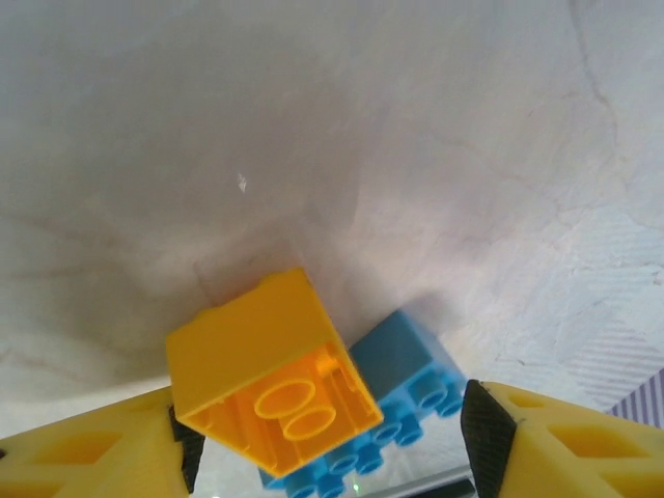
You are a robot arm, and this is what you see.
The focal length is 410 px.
In the photo, the blue brick at [409, 389] appears, relative to the orange brick at [270, 374], more to the right.
Gripper direction (vertical, image) to get closer to the orange brick at [270, 374]: up.
